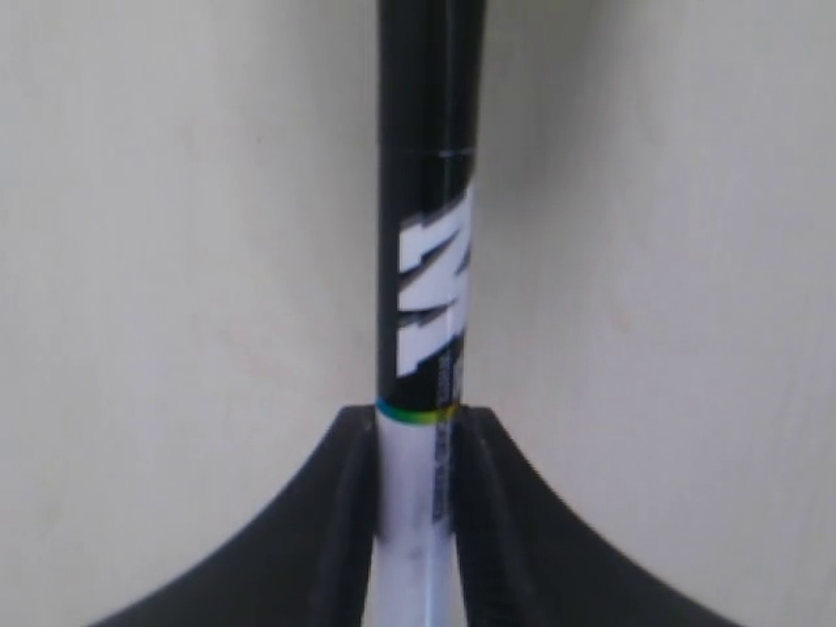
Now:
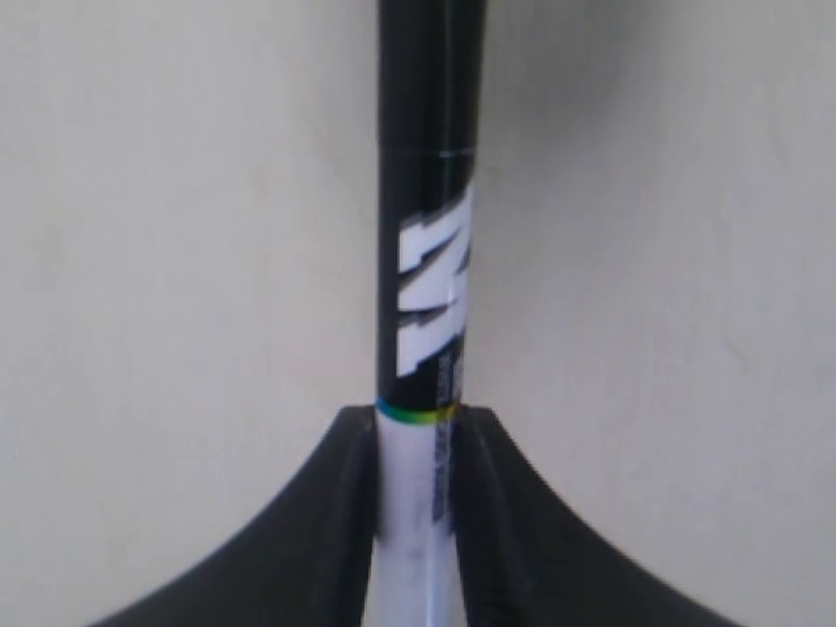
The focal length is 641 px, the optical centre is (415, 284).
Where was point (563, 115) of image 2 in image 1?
hidden
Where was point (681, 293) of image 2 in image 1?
[558, 279]
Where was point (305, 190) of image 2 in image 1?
[226, 176]
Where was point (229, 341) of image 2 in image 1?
[153, 318]
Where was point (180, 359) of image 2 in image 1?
[106, 336]
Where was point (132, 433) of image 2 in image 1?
[57, 408]
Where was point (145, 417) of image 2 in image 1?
[70, 393]
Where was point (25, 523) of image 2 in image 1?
out of view
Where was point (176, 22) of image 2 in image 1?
[115, 22]
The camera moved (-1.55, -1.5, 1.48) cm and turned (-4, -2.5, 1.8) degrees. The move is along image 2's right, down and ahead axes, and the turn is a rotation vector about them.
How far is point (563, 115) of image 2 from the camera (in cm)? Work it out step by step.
Same point in image 1: hidden, so can't triangulate
Depth by eye ≈ 12.7 cm
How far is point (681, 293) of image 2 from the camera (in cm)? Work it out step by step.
Same point in image 1: (558, 279)
Lens distortion: small
Without the rotation = (558, 279) rotated by (4, 2.5, -1.8) degrees = (587, 229)
Disparity in x = 587 − 681 = -94 px
Pixels from centre = 587 − 415 = 172 px
Depth = (focal length × move right − pixels from centre × move ahead) ÷ disparity = (641 × (-1.55) − 172 × 1.48) ÷ (-94) = (-993.55 − 254.56) ÷ (-94) = -1248.11 ÷ (-94) = 13.3 cm
